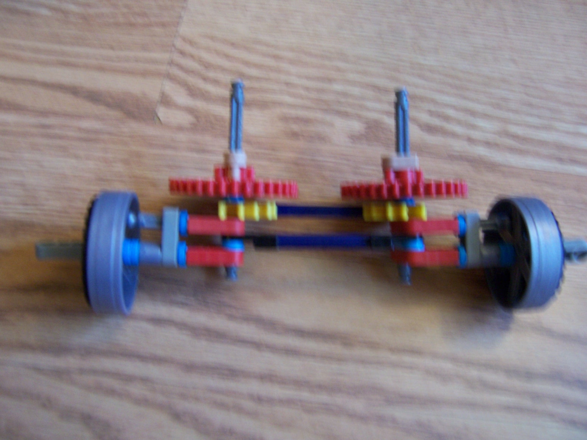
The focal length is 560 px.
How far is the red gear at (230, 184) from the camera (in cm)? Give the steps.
Opposite edges: (169, 181), (295, 182)
Real size ≈ 5.5 cm
Size in the image = √((295 − 169)² + (182 − 181)²) = 126 px
Distance from the camera = focal length × real size ÷ size in the image = 560 × 5.5 ÷ 126 = 24.4 cm
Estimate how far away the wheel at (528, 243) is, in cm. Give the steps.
Opposite edges: (524, 197), (524, 308)
Real size ≈ 5.1 cm
Size in the image = 308 − 197 = 111 px
Distance from the camera = focal length × real size ÷ size in the image = 560 × 5.1 ÷ 111 = 25.7 cm
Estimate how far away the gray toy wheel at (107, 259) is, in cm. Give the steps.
Opposite edges: (113, 191), (109, 313)
Real size ≈ 5.1 cm
Size in the image = √((113 − 109)² + (313 − 191)²) = 122 px
Distance from the camera = focal length × real size ÷ size in the image = 560 × 5.1 ÷ 122 = 23.4 cm
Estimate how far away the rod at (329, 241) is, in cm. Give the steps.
Opposite edges: (252, 240), (391, 241)
Real size ≈ 5.9 cm
Size in the image = √((391 − 252)² + (241 − 240)²) = 139 px
Distance from the camera = focal length × real size ÷ size in the image = 560 × 5.9 ÷ 139 = 23.8 cm
